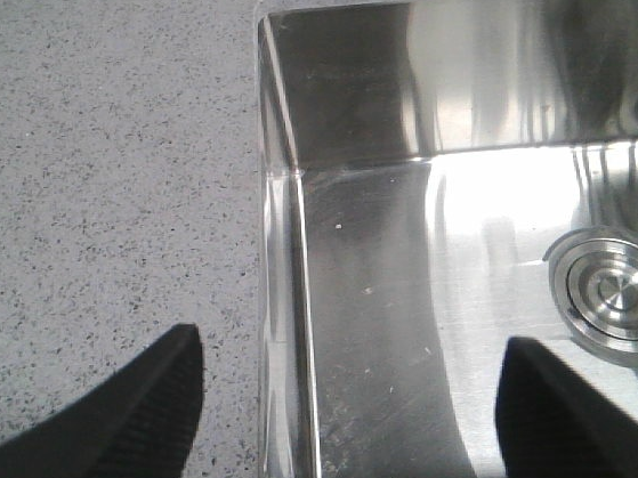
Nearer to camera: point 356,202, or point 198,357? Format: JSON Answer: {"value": "point 198,357"}
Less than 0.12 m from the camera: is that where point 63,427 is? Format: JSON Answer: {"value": true}
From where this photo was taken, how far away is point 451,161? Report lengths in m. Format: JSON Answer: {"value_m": 0.561}
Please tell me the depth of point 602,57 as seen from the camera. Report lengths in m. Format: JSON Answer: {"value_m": 0.476}
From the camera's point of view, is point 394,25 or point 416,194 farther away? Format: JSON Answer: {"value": "point 416,194"}
